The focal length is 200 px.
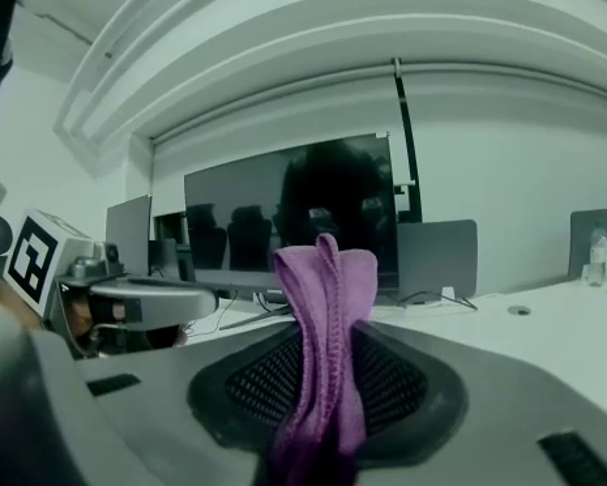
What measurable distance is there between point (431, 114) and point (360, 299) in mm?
958

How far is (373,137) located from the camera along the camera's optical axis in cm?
36.7

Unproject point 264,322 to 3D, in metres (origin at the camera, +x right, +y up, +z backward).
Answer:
(-0.117, -0.231, -0.570)

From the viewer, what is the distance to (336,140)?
15.66 inches

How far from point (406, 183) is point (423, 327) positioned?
573mm

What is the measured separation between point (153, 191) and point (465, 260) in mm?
1825

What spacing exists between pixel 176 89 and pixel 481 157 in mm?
1625

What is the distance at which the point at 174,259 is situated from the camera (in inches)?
32.79

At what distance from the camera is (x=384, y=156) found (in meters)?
0.365

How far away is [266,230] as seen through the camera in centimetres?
49.6

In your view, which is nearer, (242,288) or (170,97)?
(242,288)

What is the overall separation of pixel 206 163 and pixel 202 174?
647 mm

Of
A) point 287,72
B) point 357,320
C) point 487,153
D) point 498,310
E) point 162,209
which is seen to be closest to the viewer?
point 357,320

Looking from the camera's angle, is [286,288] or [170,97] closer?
[286,288]

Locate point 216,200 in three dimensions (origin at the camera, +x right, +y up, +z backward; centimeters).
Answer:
(-25.1, 11.6, -54.3)

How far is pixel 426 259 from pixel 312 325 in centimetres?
51.4

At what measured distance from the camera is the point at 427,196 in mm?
710

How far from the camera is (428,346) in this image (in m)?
0.067

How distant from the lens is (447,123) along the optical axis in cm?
62.7

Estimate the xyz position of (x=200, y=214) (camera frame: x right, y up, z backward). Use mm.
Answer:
(-314, 79, -575)

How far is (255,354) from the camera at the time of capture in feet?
0.238

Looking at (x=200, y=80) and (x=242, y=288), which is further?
(x=200, y=80)

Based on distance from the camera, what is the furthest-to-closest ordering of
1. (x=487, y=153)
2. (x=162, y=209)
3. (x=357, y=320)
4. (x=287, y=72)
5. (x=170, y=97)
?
(x=162, y=209)
(x=170, y=97)
(x=287, y=72)
(x=487, y=153)
(x=357, y=320)
